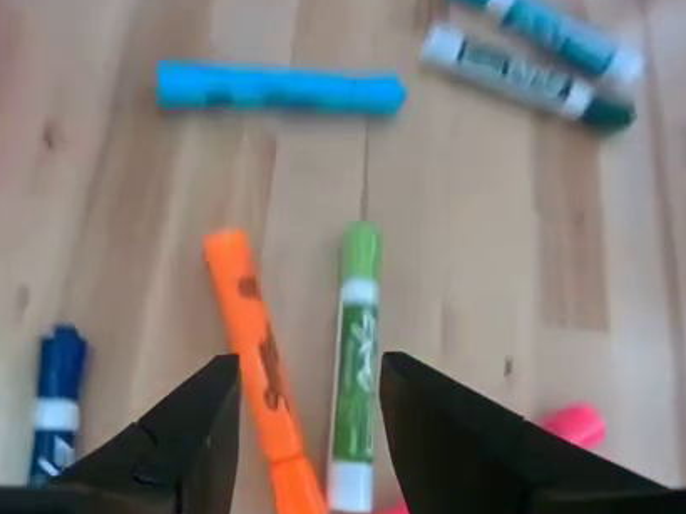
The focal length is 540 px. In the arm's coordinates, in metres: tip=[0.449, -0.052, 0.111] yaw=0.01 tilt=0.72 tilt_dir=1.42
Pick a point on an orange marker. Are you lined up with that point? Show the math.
Orange marker: at (258, 374)
Going straight down, the gripper lands at: (254, 433)
Error right in the picture ≈ 0.001 m
Error up in the picture ≈ 0.023 m
Picture right, in the arm's axes = (cos(yaw), sin(yaw)) = (cos(0.01), sin(0.01)) = (1.000, 0.010)
Picture up, in the arm's axes = (-sin(yaw), cos(yaw)) = (-0.010, 1.000)
Move = error right * picture right + error up * picture up = 0.001 * (1.000, 0.010) + 0.023 * (-0.010, 1.000) = (0.001, 0.023) m
New position = tip + move = (0.449, -0.052) + (0.001, 0.023) = (0.450, -0.029) m
Distance to move = sqrt(0.001^2 + 0.023^2) = 0.023 m
Lined up (within 0.02 m)? 0.023 >= 0.02, so no
